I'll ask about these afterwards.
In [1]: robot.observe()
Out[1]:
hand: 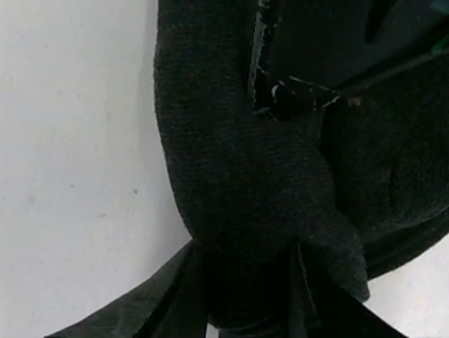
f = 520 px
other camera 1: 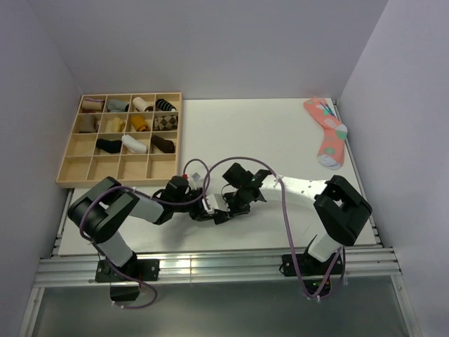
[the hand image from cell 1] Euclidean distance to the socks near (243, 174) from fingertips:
33 mm
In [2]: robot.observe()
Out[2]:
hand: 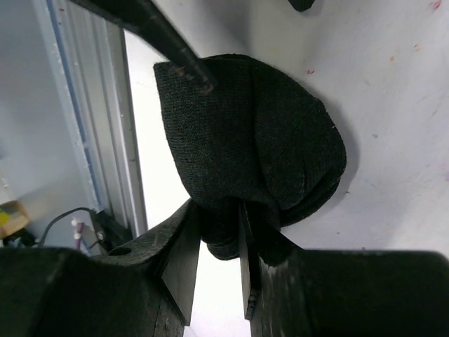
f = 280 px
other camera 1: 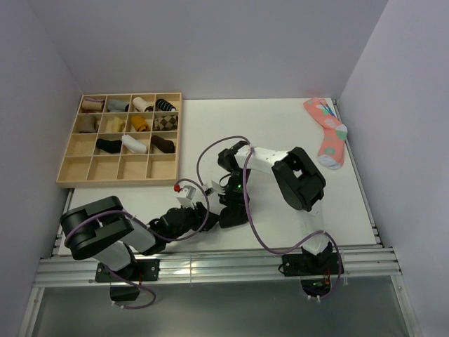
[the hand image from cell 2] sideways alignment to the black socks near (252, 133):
Right by 15 mm
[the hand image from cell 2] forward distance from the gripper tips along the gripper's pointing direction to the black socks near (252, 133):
5 mm
